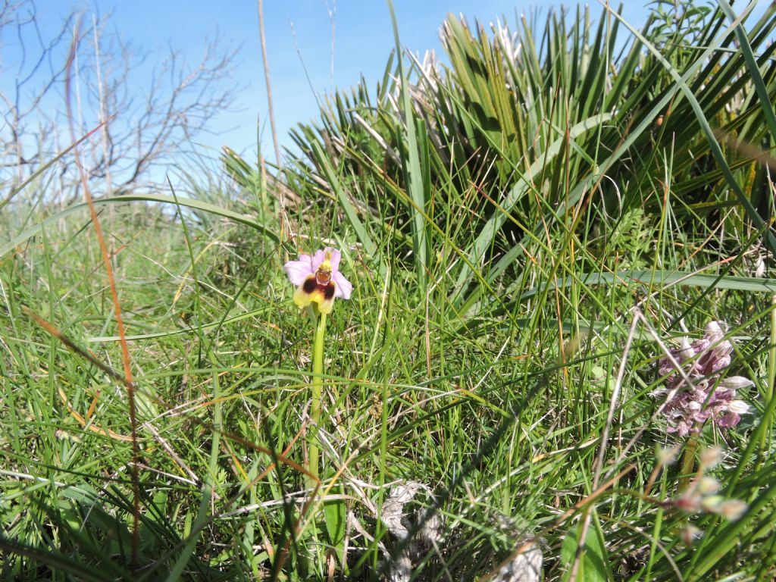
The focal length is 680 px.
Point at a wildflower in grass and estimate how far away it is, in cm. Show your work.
Pixel: (320, 302)
Endpoints: (311, 484), (318, 251)
Apparent size = sqrt((318 - 311)^2 + (484 - 251)^2) = 233 px
Actual size: about 8.4 cm
Distance from the camera = focal length * actual size / apparent size = 680 * 8.4 / 233 = 24.5 cm
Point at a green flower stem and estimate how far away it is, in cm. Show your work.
Pixel: (317, 391)
Endpoints: (313, 474), (320, 314)
Apparent size = sqrt((320 - 313)^2 + (474 - 314)^2) = 160 px
Actual size: about 5.7 cm
Distance from the camera = focal length * actual size / apparent size = 680 * 5.7 / 160 = 24.2 cm
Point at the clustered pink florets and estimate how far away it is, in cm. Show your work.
Pixel: (702, 384)
Endpoints: (696, 431), (709, 323)
Apparent size = sqrt((709 - 696)^2 + (431 - 323)^2) = 109 px
Actual size: about 3.8 cm
Distance from the camera = focal length * actual size / apparent size = 680 * 3.8 / 109 = 23.7 cm
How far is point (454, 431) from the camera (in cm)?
26.0
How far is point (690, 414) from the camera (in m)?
0.229
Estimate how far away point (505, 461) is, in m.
0.243
